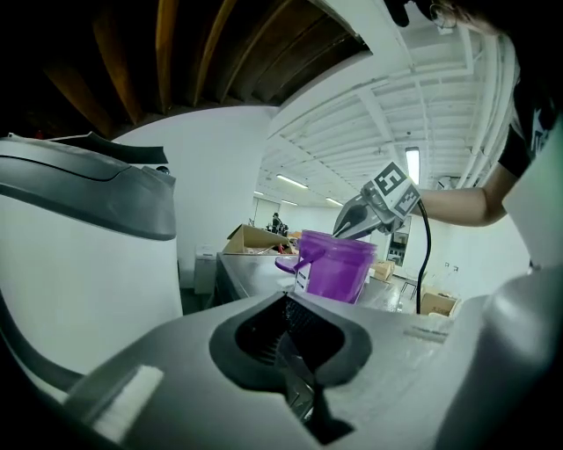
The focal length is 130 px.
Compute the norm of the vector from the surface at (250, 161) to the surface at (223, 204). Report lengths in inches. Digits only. 23.9
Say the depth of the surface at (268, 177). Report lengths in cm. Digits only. 423.4
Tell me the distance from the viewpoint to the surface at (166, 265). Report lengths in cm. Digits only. 17.2
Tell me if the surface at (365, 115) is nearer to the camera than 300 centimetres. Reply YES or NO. YES.
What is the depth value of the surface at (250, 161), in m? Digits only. 1.481
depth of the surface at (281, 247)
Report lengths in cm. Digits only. 123.6
